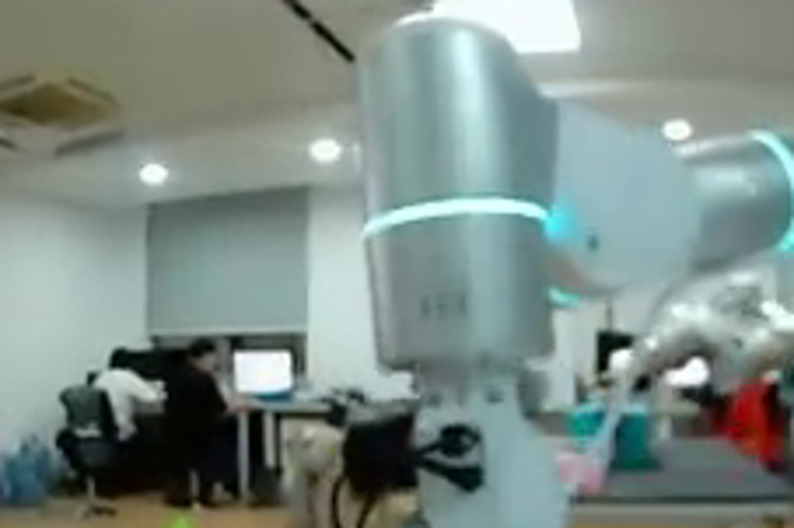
- the metal cylinder at (x=456, y=131) width (cm): 10
- distance camera to the metal cylinder at (x=456, y=131) (cm): 36
